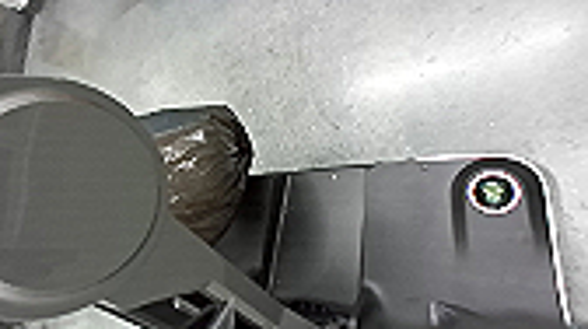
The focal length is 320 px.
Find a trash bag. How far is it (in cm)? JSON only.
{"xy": [204, 148], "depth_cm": 45.0}
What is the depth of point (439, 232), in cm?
42.0
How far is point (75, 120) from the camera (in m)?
0.21
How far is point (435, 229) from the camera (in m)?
0.42
